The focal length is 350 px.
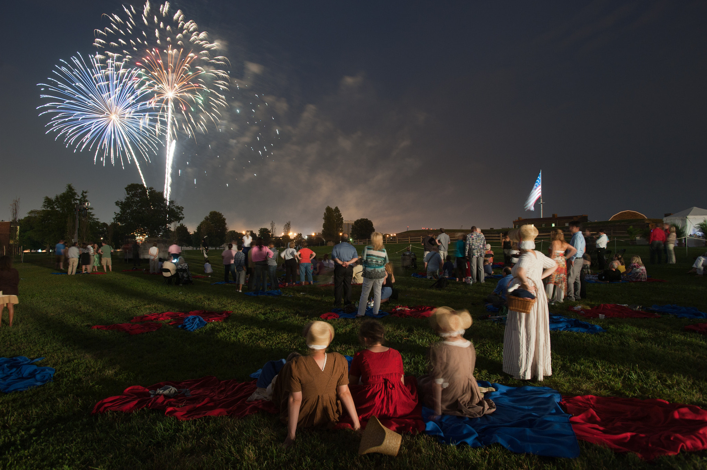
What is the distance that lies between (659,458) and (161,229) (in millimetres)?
77546

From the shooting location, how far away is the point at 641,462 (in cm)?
271

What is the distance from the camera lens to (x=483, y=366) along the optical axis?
199 inches

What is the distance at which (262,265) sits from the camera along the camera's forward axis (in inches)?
500

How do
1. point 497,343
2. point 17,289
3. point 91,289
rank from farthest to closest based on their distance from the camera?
1. point 91,289
2. point 17,289
3. point 497,343

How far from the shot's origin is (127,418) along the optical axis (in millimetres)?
3660

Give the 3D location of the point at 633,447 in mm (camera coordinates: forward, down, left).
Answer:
(2873, 1754, -2311)

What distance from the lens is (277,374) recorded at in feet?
12.6

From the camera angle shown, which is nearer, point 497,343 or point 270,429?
point 270,429

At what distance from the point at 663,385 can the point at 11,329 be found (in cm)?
1179

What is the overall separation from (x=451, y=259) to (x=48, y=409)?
62.0 ft

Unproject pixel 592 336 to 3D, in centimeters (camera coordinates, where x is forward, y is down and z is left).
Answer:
(625, 182, -430)

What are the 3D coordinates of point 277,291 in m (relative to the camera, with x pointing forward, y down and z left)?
(12.73, 2.06, 2.80)

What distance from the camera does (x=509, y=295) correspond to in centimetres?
449

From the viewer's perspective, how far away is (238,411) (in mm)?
3711

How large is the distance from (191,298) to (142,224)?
6346cm

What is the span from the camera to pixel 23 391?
4.47 metres

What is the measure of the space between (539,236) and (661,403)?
48.9 meters

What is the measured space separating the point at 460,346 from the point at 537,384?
1649 millimetres

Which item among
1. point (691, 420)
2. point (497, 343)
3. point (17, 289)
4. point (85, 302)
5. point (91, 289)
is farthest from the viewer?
point (91, 289)

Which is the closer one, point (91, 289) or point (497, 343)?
point (497, 343)

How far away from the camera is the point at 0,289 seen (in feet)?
24.7

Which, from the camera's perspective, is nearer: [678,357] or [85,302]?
[678,357]
